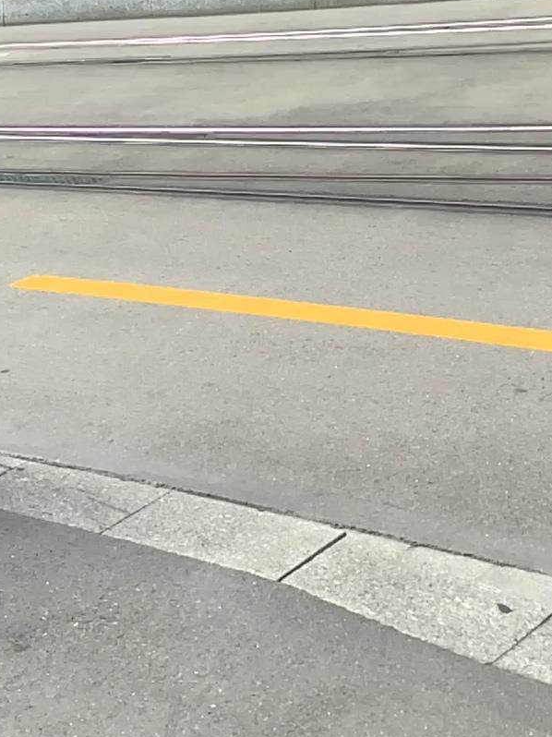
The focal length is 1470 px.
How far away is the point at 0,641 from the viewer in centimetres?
284

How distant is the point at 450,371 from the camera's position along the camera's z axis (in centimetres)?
419

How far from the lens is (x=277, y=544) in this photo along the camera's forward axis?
125 inches

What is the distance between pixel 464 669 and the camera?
2641 mm

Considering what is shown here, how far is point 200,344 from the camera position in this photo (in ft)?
15.4

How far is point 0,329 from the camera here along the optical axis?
5.05 m

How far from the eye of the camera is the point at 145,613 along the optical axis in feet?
9.49

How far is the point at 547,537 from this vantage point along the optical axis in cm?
316
